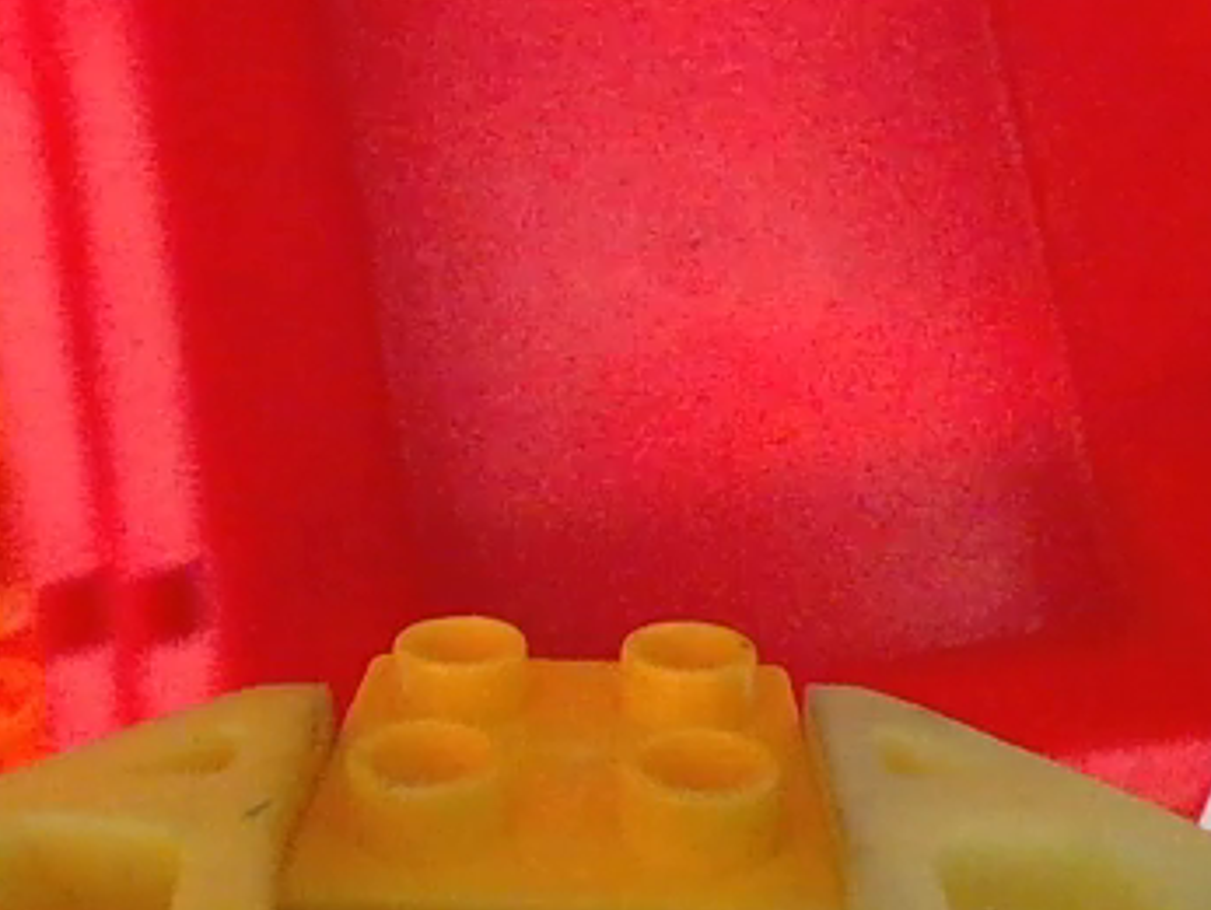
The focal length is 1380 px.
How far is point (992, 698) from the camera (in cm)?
17.2
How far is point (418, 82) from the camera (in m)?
0.208
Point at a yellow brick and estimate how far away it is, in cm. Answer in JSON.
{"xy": [561, 873], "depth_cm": 6.8}
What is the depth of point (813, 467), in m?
0.197
